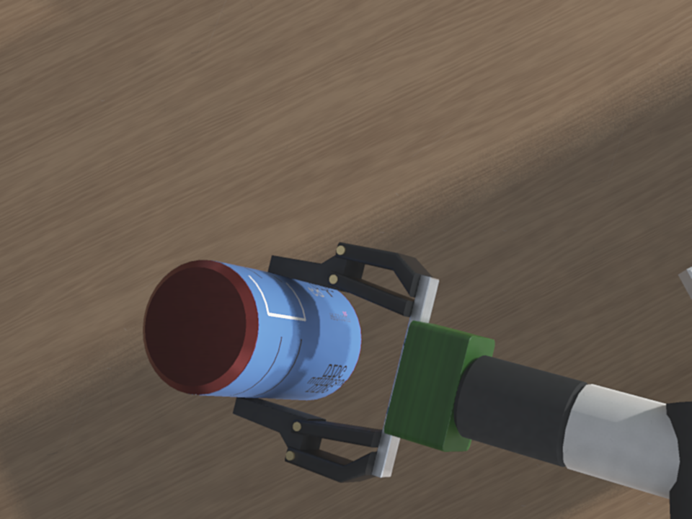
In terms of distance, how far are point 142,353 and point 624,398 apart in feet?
3.853

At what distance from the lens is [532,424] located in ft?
2.134

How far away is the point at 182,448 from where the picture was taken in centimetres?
173.8

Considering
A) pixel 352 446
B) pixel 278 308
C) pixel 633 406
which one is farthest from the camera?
pixel 352 446

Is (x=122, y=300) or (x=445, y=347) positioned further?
(x=122, y=300)

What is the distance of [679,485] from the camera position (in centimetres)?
61.8

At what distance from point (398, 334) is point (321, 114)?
0.972 feet

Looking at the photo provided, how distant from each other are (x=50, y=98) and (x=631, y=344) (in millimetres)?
794

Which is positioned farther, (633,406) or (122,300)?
(122,300)

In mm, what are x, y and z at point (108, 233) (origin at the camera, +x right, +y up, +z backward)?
(-297, 32, -1779)

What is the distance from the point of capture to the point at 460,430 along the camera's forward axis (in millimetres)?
674

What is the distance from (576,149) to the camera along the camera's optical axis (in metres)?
1.802

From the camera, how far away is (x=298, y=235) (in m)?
1.781

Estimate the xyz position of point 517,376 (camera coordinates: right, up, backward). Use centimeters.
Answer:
(8.0, -5.5, -66.3)

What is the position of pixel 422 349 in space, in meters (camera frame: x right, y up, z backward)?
(0.037, -0.043, -0.682)

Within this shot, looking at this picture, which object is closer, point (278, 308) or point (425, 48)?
point (278, 308)

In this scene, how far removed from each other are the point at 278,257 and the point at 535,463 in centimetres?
107.3

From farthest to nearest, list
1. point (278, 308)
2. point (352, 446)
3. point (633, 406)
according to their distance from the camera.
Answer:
point (352, 446)
point (278, 308)
point (633, 406)

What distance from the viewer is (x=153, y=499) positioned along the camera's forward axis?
68.02 inches

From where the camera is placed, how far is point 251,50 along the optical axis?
5.964 feet

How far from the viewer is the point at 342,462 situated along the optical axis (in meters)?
0.708

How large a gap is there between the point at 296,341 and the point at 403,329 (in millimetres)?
1056

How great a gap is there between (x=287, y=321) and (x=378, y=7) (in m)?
1.181
